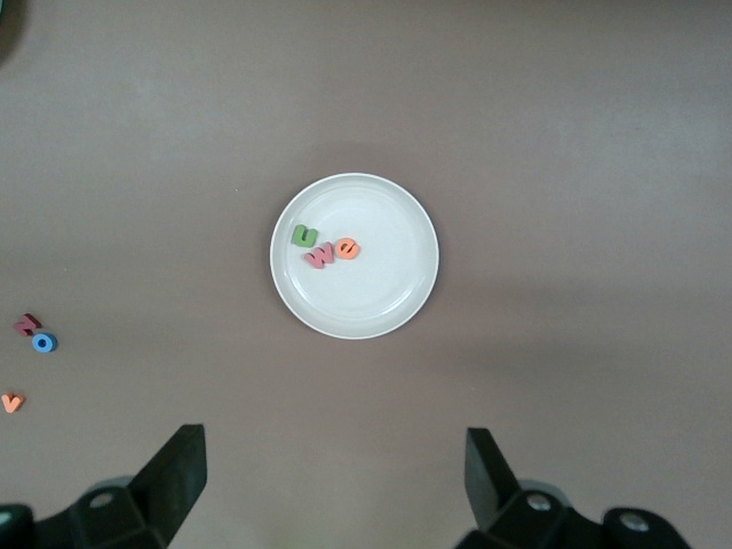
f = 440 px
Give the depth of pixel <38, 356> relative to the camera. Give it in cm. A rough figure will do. approximately 57 centimetres
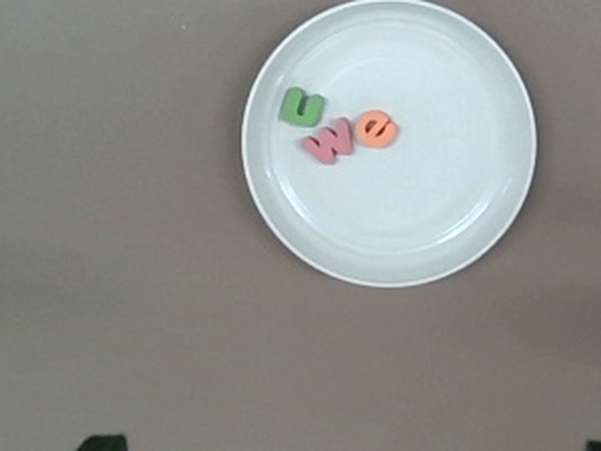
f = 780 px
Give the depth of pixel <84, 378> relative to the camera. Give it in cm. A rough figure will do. approximately 62 centimetres
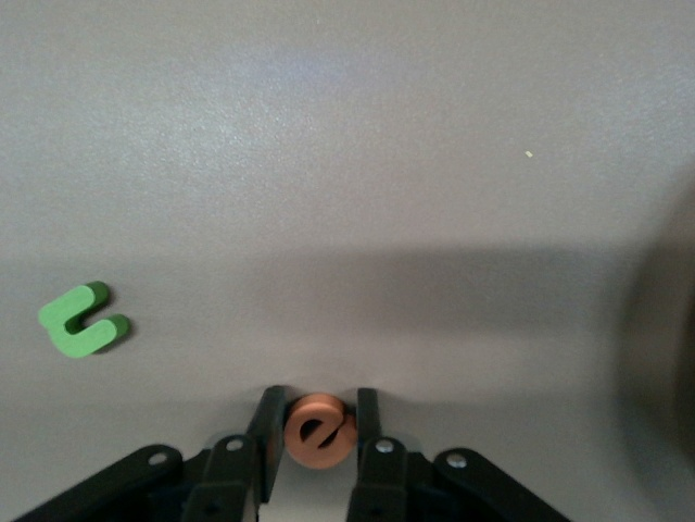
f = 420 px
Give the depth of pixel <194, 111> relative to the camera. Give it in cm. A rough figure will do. approximately 15 centimetres
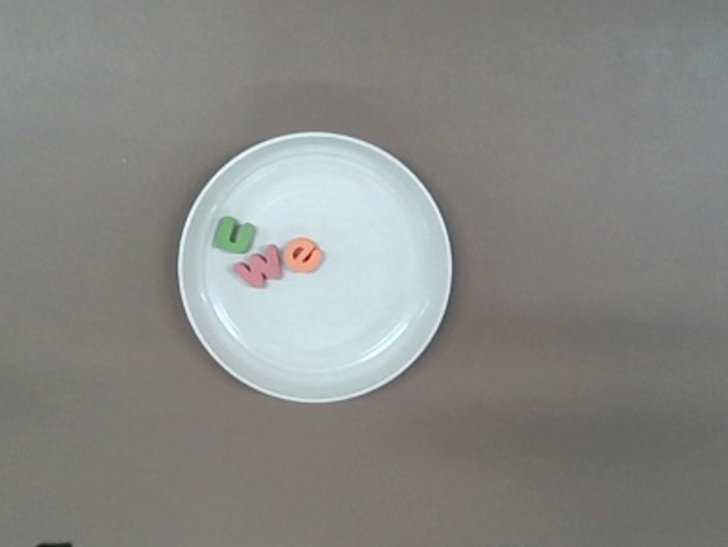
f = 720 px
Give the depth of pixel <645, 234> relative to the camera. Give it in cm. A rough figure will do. approximately 55 centimetres
